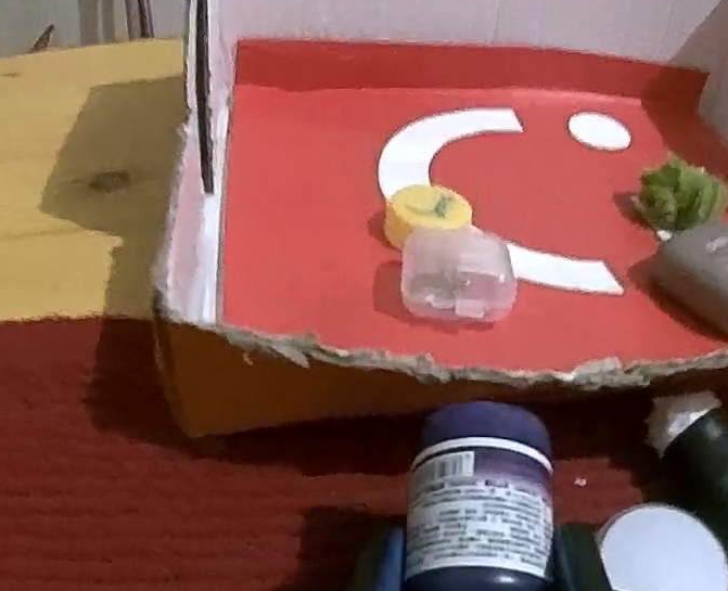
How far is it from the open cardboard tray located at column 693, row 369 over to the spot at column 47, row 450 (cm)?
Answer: 17.0 centimeters.
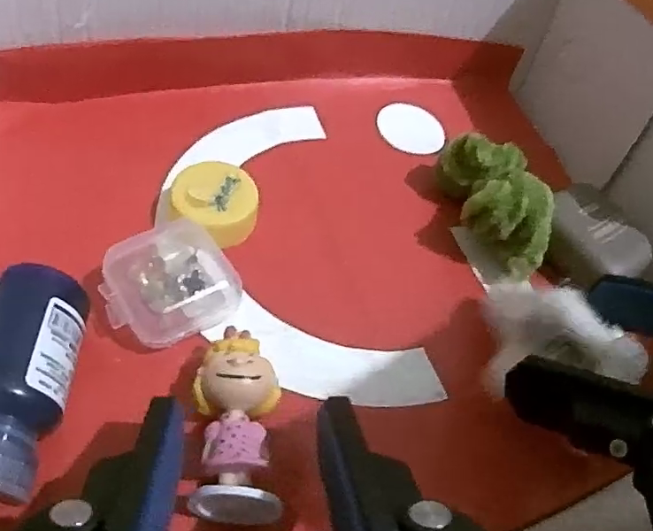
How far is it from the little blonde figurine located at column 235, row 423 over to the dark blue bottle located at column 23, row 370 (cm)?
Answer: 5.2 centimeters.
